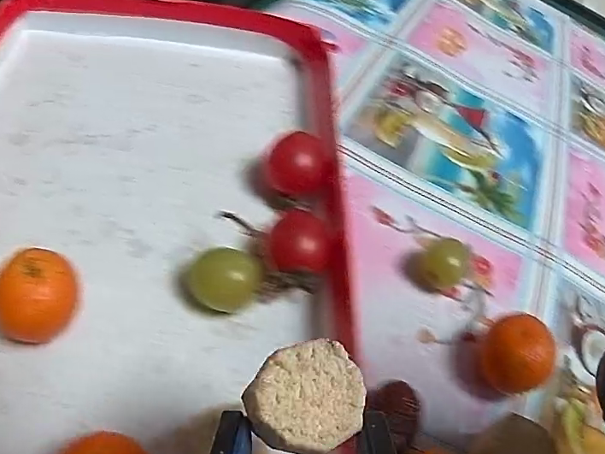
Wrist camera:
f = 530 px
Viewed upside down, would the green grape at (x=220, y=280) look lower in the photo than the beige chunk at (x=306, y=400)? yes
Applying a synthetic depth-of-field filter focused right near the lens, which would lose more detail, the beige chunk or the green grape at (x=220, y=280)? the green grape
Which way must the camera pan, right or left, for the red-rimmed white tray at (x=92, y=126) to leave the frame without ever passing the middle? right
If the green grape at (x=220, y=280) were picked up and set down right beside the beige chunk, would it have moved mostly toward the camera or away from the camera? toward the camera
